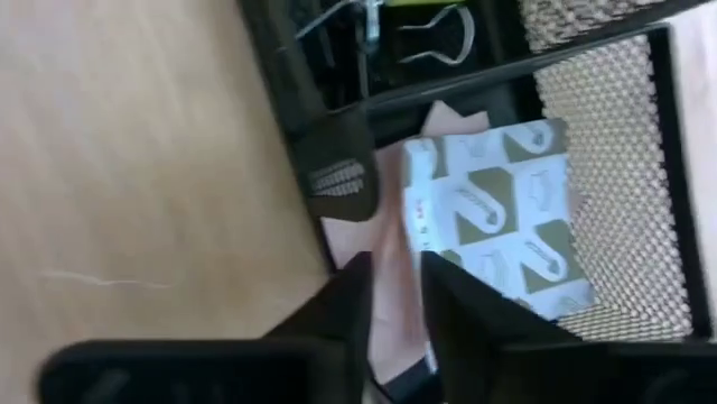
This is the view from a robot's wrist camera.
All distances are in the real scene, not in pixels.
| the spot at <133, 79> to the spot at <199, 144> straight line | 1.9 centimetres. |
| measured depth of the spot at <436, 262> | 9.4 centimetres. |
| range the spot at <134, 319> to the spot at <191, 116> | 4.9 centimetres. |
